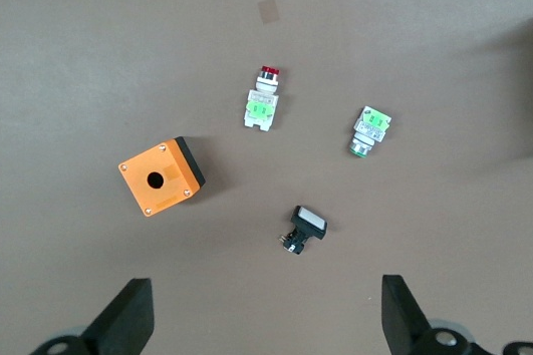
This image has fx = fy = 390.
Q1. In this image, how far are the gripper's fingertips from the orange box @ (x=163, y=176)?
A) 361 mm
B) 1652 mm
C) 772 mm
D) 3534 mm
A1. A

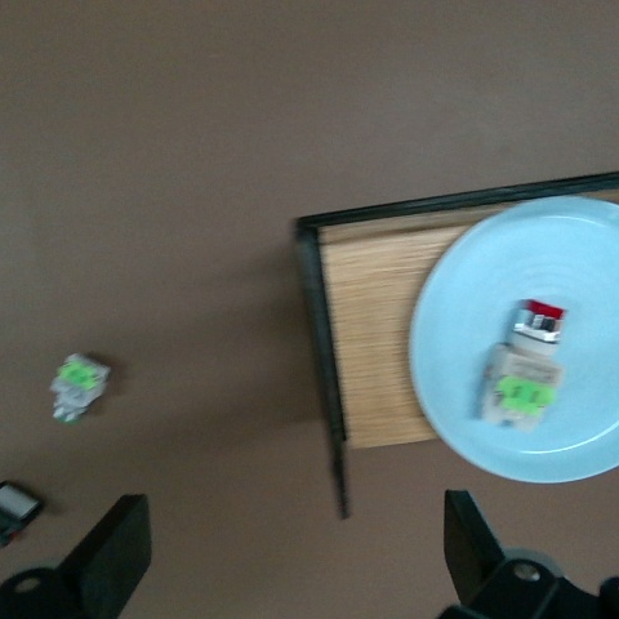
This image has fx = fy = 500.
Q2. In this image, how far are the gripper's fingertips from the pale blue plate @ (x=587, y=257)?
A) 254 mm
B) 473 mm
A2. A

